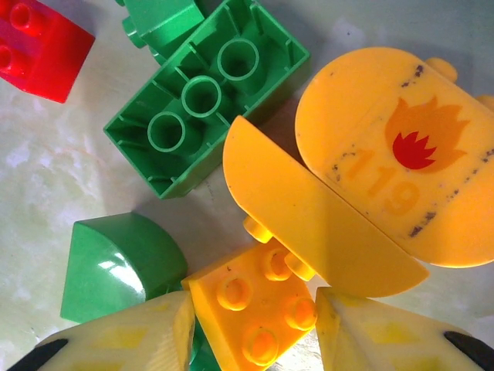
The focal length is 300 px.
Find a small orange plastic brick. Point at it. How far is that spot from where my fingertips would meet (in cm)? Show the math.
Where the fingertips would meet: at (254, 303), depth ~ 9.3 cm
Small orange plastic brick: at (255, 307), depth ~ 8.5 cm
Forward = object depth - fingertip depth = 8.5 - 9.3 = -0.8 cm
Right of the fingertips ~ 0.0 cm
Down from the fingertips ~ -0.2 cm
Distance = sqrt(forward**2 + right**2 + down**2) = sqrt((-0.8)**2 + 0.0**2 + (-0.2)**2) = 0.8 cm
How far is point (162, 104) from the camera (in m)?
0.106
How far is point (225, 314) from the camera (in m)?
0.082
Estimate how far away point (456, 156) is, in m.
0.071
